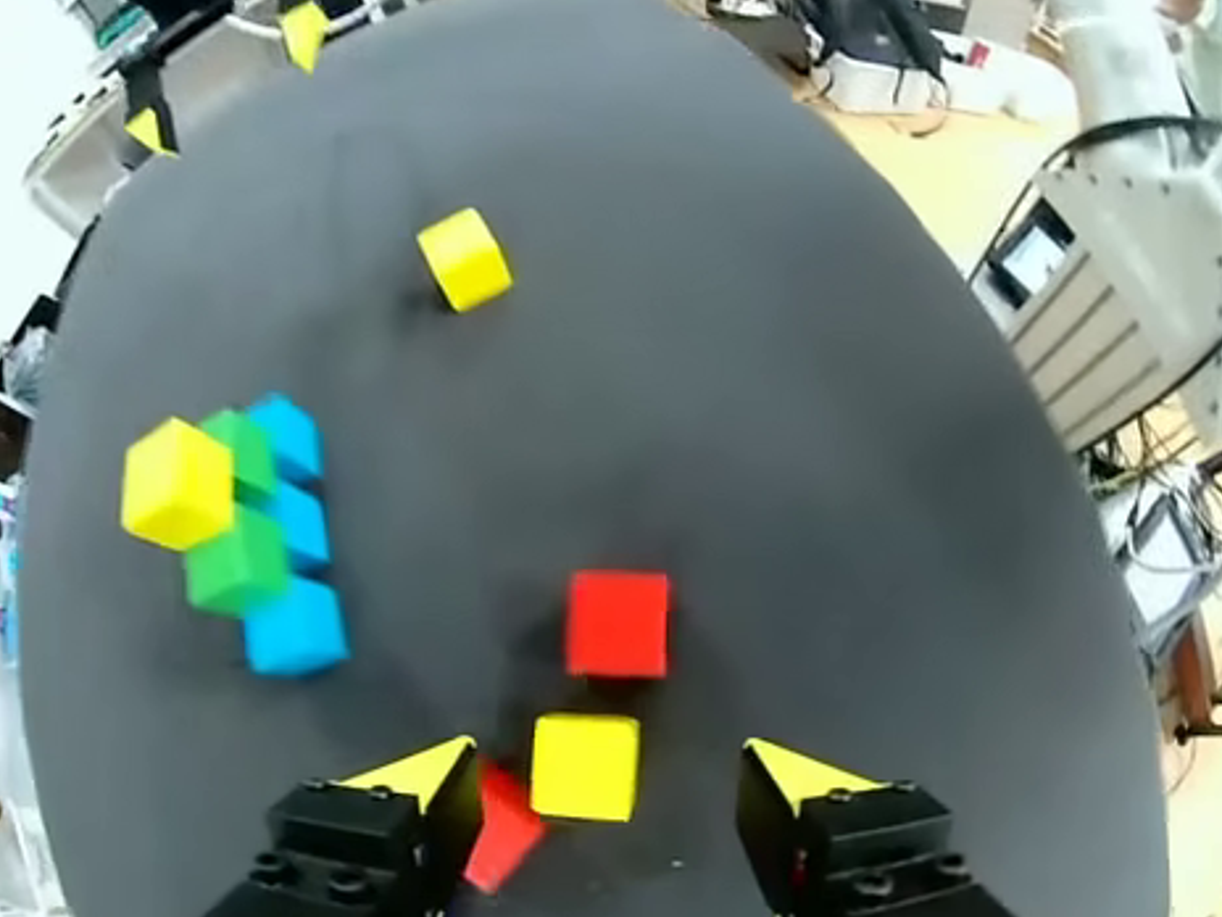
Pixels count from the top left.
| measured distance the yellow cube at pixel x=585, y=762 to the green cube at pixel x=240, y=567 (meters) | 0.129 |
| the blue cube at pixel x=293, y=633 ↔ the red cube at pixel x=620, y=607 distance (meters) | 0.120 |
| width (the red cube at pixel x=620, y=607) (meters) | 0.030 |
